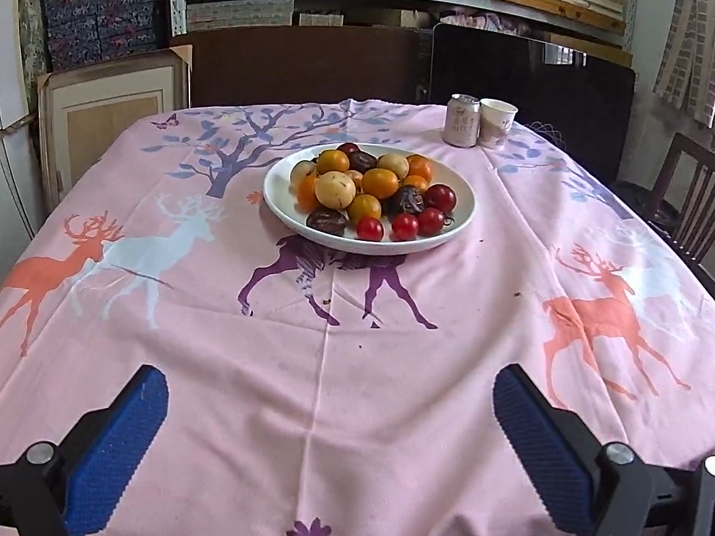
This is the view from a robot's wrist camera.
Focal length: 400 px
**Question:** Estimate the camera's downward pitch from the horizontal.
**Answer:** 37 deg

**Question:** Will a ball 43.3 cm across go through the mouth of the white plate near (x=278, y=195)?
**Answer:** no

